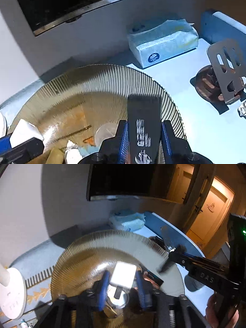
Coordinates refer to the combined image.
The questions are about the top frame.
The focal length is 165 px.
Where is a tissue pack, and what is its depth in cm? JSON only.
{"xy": [162, 43], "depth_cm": 31.4}
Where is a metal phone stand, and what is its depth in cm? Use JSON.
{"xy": [229, 70], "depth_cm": 22.4}
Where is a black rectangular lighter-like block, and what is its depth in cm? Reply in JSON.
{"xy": [143, 129], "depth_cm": 11.4}
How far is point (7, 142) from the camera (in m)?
0.121
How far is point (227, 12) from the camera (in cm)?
41.8
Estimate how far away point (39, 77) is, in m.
0.344
